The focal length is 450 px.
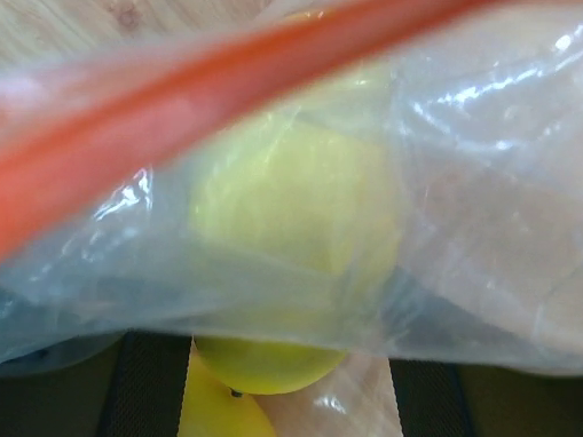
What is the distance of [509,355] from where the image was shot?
7.7cm

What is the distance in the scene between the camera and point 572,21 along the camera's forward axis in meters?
0.164

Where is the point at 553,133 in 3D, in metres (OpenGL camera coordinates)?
(0.098, 0.032, -0.163)

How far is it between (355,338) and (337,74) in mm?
104

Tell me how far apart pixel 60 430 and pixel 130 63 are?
0.167m

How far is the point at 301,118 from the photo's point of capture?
0.175 meters

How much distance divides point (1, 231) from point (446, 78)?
0.161 metres

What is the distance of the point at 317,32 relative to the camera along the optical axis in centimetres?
18.0

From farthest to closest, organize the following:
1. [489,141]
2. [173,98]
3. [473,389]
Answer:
1. [173,98]
2. [489,141]
3. [473,389]

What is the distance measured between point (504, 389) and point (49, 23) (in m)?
0.226

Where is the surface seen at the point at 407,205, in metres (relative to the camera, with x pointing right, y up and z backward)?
(0.044, 0.005, -0.170)

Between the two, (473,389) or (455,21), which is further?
(455,21)

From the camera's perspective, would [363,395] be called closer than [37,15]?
Yes

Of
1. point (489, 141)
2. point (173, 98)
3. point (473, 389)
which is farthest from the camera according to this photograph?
point (173, 98)

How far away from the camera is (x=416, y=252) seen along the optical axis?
0.170m

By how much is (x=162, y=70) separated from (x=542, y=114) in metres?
0.154

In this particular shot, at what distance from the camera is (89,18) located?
0.646 ft

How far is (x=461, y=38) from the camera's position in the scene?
170 millimetres

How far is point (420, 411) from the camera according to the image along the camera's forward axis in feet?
0.346

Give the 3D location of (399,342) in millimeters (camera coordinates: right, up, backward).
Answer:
(31, -36, -127)

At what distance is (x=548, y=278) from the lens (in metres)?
0.166

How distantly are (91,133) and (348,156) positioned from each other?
0.360 feet
